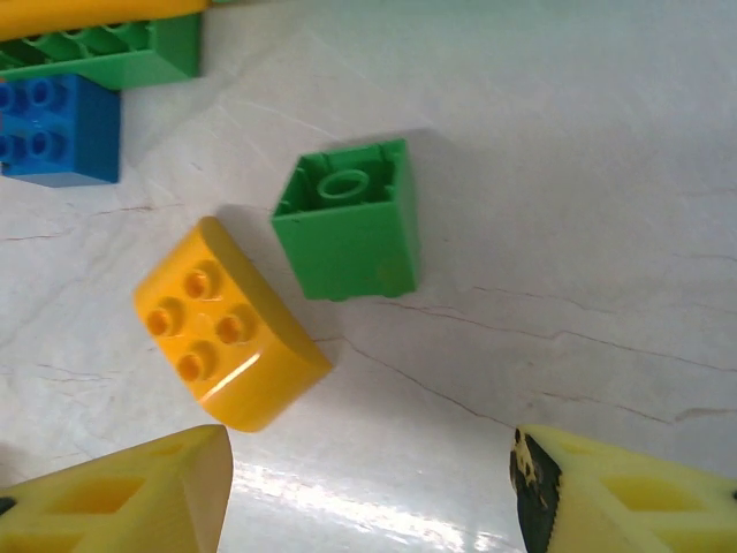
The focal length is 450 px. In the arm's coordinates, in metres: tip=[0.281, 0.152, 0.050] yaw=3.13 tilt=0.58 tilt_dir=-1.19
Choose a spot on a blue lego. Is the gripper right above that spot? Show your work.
Blue lego: at (60, 131)
Going straight down, the gripper lands at: (403, 407)
Gap right in the image ≈ -0.105 m
Gap up in the image ≈ 0.087 m
Image right, in the arm's axes = (cos(yaw), sin(yaw)) = (cos(3.13), sin(3.13)) = (-1.000, 0.012)
Image up, in the arm's axes = (-sin(yaw), cos(yaw)) = (-0.012, -1.000)
Move = gap right × image right + gap up × image up = -0.105 × (-1.000, 0.012) + 0.087 × (-0.012, -1.000) = (0.104, -0.088) m
New position = tip + move = (0.281, 0.152) + (0.104, -0.088) = (0.385, 0.064) m
Distance to move = √(0.104² + (-0.088)²) = 0.136 m
Lined up (within 0.02 m)? 0.136 ≥ 0.02, so no
